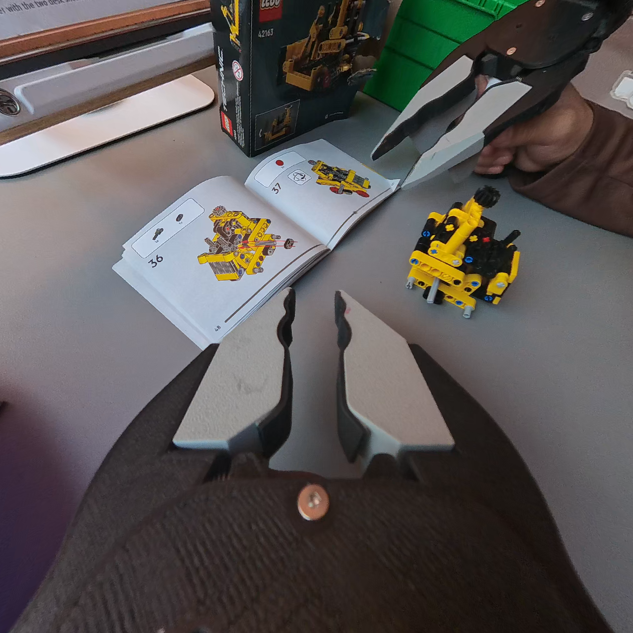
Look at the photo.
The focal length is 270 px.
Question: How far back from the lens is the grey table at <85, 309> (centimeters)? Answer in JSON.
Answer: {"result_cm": 16.7}

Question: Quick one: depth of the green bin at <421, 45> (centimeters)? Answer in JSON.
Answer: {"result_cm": 27.8}

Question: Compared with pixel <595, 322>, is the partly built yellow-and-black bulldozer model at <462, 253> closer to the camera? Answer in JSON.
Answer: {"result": true}

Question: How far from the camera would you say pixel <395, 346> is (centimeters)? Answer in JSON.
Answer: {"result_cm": 9.3}

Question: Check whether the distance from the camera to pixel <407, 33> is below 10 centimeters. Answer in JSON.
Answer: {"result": false}

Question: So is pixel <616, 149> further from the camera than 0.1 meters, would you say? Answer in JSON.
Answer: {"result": true}

